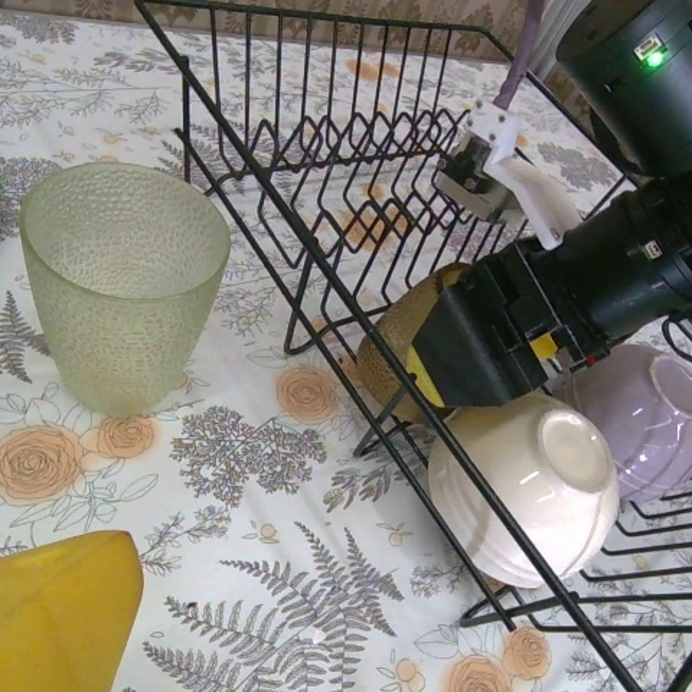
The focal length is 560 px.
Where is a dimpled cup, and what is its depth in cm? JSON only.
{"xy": [124, 244], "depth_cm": 26.8}
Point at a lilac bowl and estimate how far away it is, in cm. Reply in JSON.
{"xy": [648, 402], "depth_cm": 36.0}
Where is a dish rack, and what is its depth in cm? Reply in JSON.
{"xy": [317, 253], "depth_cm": 26.7}
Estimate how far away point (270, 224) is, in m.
0.43
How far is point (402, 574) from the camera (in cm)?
31.3
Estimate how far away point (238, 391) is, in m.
0.34
